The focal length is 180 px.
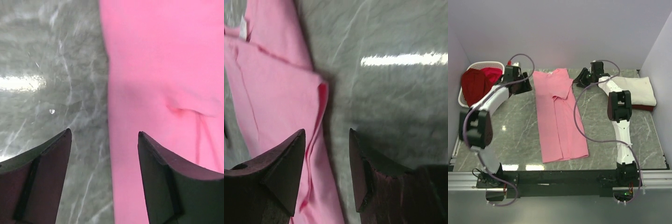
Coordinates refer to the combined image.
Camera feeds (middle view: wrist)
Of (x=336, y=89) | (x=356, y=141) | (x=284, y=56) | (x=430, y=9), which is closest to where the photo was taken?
(x=430, y=9)

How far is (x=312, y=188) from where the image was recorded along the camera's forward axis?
0.640 feet

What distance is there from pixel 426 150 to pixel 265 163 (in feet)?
0.298

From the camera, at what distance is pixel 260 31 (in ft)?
0.637

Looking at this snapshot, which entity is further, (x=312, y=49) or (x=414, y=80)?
(x=312, y=49)

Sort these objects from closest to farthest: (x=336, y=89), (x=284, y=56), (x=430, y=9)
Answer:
(x=430, y=9) < (x=336, y=89) < (x=284, y=56)

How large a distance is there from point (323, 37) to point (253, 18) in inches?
4.41

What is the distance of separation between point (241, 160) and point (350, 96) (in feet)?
1.464

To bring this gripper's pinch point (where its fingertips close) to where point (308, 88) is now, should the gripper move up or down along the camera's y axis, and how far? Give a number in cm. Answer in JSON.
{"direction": "up", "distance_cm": 3.8}

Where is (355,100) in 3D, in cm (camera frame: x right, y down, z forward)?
(1.5, -0.9, 14.1)

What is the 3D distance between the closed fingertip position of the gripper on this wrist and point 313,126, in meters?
0.022

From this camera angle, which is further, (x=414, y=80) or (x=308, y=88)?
(x=308, y=88)

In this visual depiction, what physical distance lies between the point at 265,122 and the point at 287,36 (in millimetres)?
144

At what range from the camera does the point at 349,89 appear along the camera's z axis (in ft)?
0.466

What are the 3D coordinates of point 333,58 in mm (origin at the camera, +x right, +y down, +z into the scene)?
(-2, -42, 145)

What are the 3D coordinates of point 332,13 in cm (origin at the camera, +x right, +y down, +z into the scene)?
(-0.3, -7.3, 13.4)

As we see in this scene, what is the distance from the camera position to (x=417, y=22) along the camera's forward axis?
9.6cm

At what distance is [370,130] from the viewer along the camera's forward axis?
13.8 centimetres

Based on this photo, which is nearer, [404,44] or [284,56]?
[404,44]

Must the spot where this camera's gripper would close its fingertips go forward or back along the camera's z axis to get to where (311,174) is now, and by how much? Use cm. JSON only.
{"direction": "forward", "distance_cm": 3.6}

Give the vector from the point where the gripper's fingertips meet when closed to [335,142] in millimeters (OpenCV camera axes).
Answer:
(7, 11, 22)

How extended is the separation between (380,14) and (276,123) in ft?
0.585

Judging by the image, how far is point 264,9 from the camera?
16.6cm

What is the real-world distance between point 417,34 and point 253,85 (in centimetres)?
22.3

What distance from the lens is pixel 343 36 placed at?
0.434ft

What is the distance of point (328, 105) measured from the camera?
0.541ft

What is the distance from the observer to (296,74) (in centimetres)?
16.5
